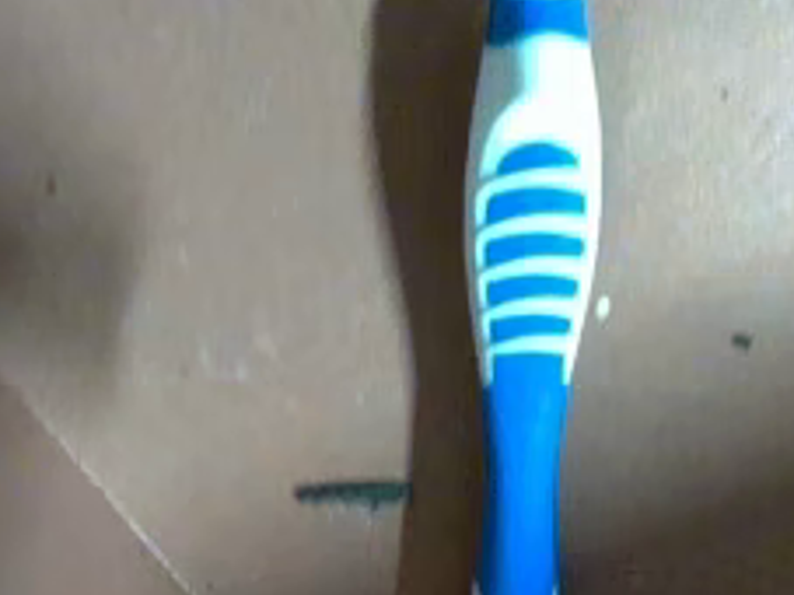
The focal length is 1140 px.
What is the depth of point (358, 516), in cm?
14.5
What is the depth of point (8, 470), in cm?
13.0
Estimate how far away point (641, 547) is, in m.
0.148
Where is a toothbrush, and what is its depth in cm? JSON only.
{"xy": [533, 145], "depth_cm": 10.8}
